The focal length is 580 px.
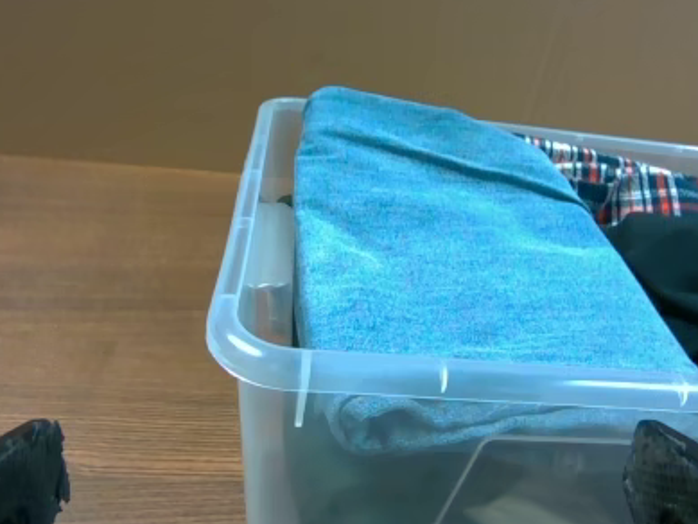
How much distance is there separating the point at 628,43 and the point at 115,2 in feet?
1.635

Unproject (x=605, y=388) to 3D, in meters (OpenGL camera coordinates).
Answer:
(0.082, -0.040, -0.186)

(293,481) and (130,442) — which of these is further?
(130,442)

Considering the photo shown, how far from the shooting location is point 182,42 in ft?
1.772

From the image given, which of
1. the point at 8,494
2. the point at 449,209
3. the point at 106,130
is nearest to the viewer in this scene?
the point at 8,494

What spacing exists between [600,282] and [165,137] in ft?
1.496

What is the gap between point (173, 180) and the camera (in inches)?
22.81

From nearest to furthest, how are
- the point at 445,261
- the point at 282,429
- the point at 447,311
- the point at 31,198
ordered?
the point at 282,429 → the point at 447,311 → the point at 445,261 → the point at 31,198

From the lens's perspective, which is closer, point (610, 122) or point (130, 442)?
point (130, 442)

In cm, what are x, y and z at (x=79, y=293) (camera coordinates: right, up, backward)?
(-18.8, -2.2, -40.6)

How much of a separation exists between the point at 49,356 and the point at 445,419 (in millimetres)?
262

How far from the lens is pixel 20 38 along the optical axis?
0.525m

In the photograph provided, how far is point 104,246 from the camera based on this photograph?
0.460 metres

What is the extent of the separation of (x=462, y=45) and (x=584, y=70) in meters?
0.134

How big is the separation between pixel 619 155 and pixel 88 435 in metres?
0.393

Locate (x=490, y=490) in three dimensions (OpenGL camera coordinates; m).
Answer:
(0.053, -0.085, -0.218)

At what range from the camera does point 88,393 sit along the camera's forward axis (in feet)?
1.079

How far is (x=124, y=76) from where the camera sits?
55.2 centimetres

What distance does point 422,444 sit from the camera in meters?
0.200

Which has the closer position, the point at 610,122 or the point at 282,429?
the point at 282,429

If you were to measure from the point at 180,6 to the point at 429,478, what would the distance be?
0.476 m

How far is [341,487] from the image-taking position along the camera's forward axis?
0.213 metres

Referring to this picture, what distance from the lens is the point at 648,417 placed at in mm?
195
